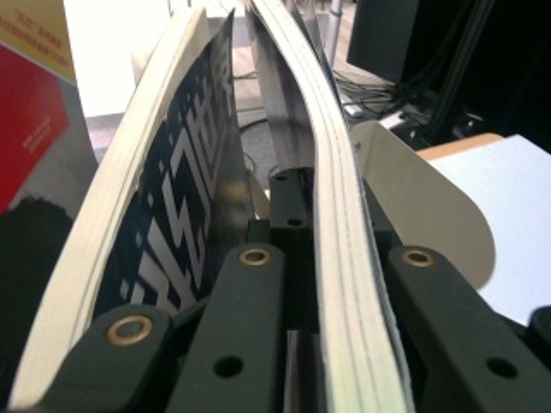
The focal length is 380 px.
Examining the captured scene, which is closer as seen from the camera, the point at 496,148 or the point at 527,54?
the point at 496,148

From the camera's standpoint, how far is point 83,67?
59.16 inches

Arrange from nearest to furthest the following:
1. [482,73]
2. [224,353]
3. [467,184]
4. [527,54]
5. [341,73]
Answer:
1. [224,353]
2. [467,184]
3. [527,54]
4. [482,73]
5. [341,73]

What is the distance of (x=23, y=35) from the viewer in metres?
0.148

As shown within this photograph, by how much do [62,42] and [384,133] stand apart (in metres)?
0.211

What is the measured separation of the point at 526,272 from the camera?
40.2 centimetres

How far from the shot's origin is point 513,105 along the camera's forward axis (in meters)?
1.440

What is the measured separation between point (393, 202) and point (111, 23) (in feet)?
4.996

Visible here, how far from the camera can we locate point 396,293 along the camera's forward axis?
0.232 ft

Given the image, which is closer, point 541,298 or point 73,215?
point 73,215

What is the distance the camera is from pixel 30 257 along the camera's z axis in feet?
0.505

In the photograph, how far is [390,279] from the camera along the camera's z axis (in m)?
0.074

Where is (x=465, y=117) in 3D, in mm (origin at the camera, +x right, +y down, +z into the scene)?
(959, -447, 1835)

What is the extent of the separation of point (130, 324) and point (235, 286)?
18 millimetres

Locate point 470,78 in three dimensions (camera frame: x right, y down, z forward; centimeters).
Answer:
(81.3, -53.4, 151.2)

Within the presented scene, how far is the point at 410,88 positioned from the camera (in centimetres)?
191.2

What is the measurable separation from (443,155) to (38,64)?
0.553 meters

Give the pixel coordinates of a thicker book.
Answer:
(140, 198)
